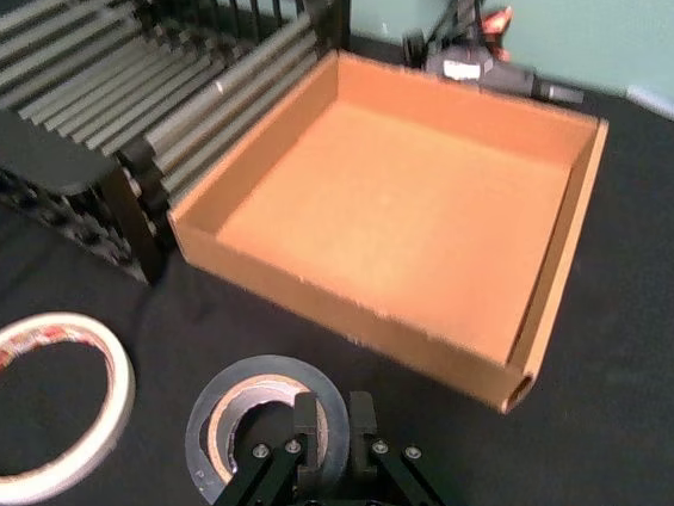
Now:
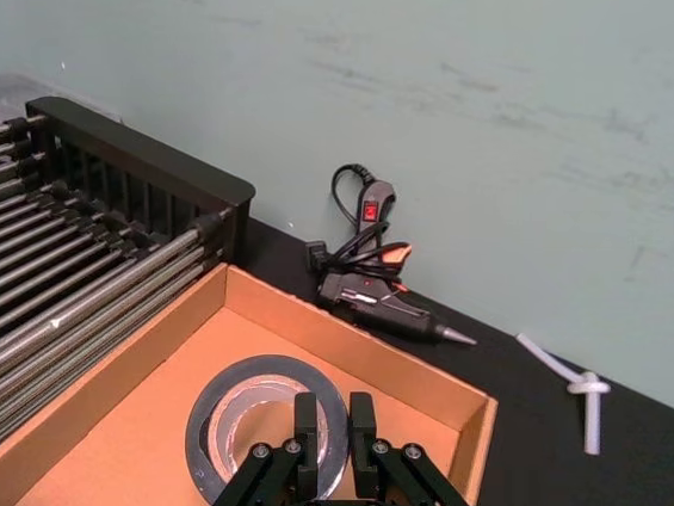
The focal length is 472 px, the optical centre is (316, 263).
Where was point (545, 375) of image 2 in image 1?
[657, 124]
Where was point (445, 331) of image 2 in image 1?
[551, 89]
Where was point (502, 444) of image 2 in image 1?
[612, 177]
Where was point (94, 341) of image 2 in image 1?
[245, 115]
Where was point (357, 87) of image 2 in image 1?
out of view
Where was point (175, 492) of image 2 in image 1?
[329, 225]
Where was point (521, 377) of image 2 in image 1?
[631, 126]
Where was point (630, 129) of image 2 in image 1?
out of view
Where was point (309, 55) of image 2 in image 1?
out of view
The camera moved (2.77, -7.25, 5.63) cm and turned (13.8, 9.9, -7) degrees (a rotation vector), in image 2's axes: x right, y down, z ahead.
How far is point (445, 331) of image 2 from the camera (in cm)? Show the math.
Same point in image 1: (551, 89)
Lens distortion: small
Without the rotation = (551, 89) rotated by (-13.8, -9.9, 7) degrees = (458, 238)
Disparity in y = 238 − 331 = -93 px
Pixels from centre = 238 − 263 = -25 px
Depth = (focal length × move down − pixels from centre × move ahead) / disparity = (472 × (-7.25) − (-25) × 5.63) / (-93) = (-3422 − (-140.75)) / (-93) = -3281.25 / (-93) = 35.3 cm
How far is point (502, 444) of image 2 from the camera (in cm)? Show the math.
Same point in image 1: (612, 177)
Lens distortion: small
Without the rotation = (612, 177) rotated by (-13.8, -9.9, 7) degrees = (508, 323)
Disparity in y = 323 − 444 = -121 px
Pixels from centre = 323 − 263 = 60 px
Depth = (focal length × move down − pixels from centre × move ahead) / disparity = (472 × (-7.25) − 60 × 5.63) / (-121) = (-3422 − 337.8) / (-121) = -3759.8 / (-121) = 31.1 cm
